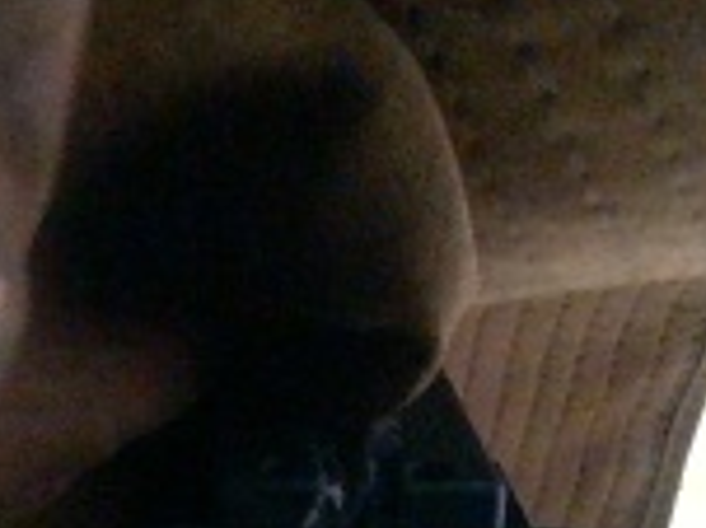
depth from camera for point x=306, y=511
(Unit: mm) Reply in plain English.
About 79 millimetres.
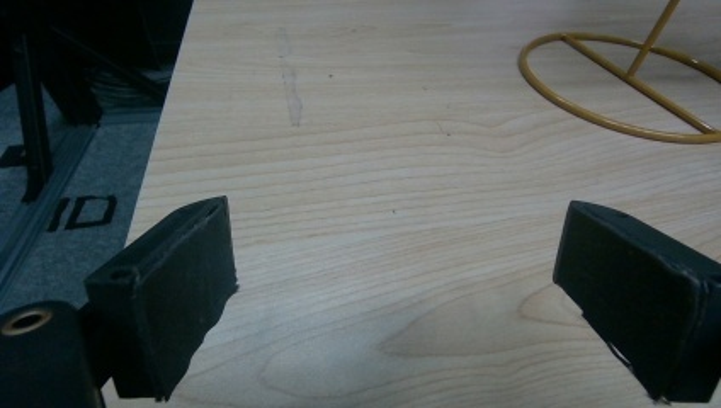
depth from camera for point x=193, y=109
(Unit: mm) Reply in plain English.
About 231 millimetres.
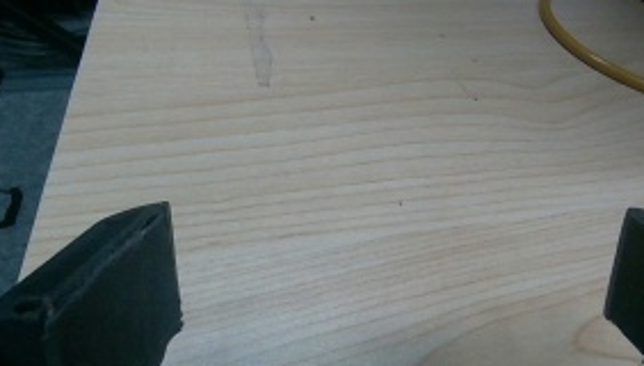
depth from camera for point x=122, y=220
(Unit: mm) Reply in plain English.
About 85 millimetres.
